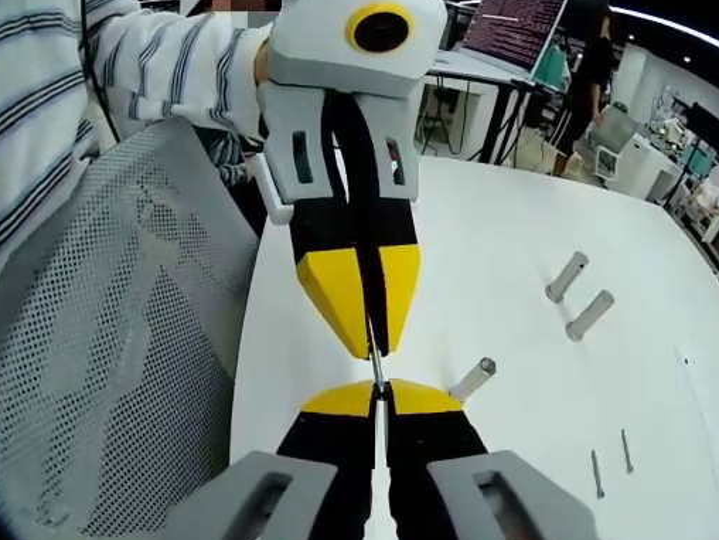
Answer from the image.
Say the depth of the spot at pixel column 463, row 386. In inches, please. A rough figure will do.
8

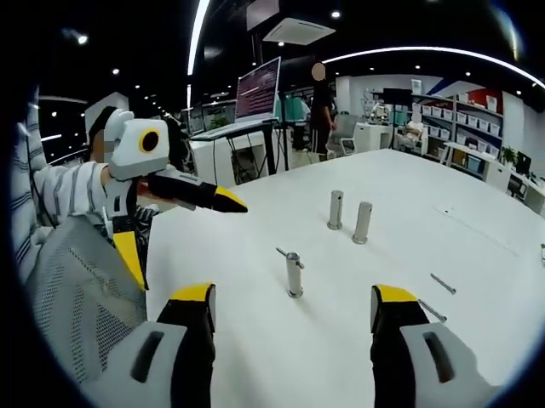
Say the depth of the spot at pixel column 424, row 270. In inches, please. A rough figure will do.
7

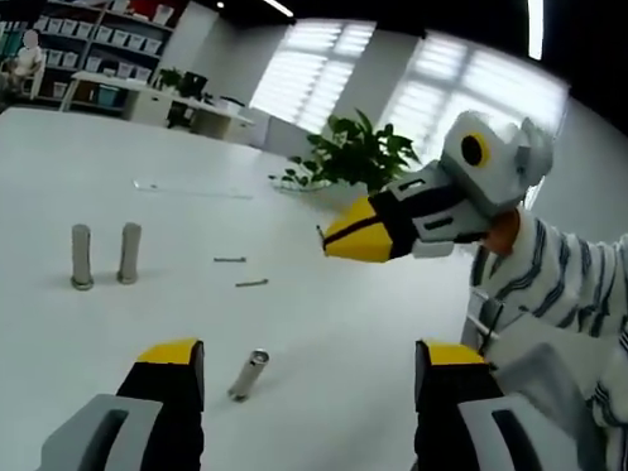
Say the depth of the spot at pixel column 392, row 192. In inches, please. A rough figure will do.
8

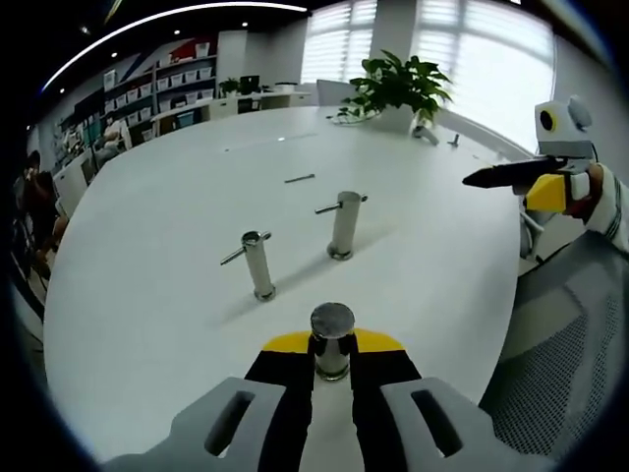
Say the depth of the spot at pixel column 170, row 134. In inches, please. A rough figure will do.
24

